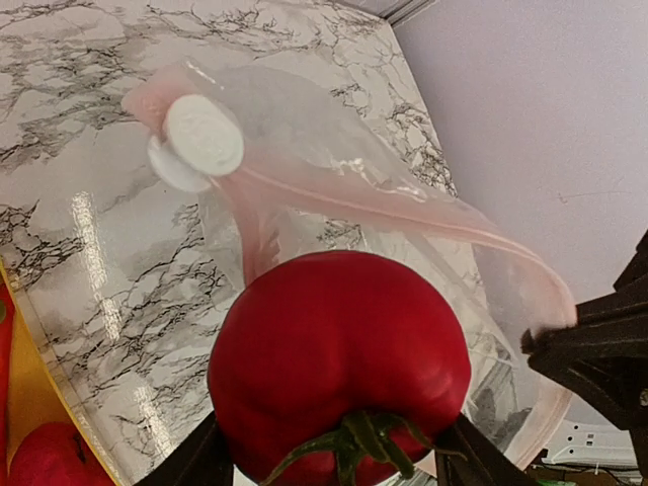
straight-line distance the tomato at (339, 359) to the spot at pixel (409, 285): 2.6 cm
